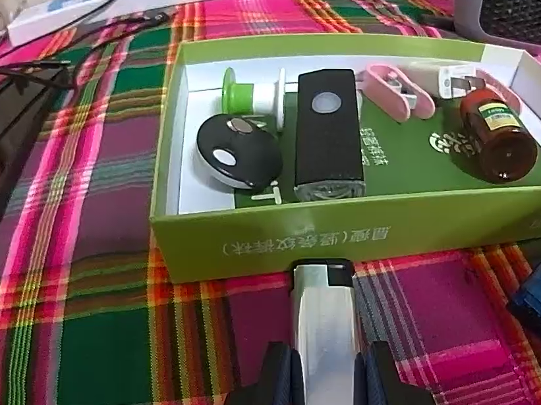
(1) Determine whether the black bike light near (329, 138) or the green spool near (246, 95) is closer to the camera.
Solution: black bike light
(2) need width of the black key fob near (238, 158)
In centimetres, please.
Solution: 3.7
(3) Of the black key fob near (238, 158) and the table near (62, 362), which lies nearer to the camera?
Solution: table
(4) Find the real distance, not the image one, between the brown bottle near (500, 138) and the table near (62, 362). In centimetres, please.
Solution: 20.6
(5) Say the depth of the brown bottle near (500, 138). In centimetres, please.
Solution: 17.3
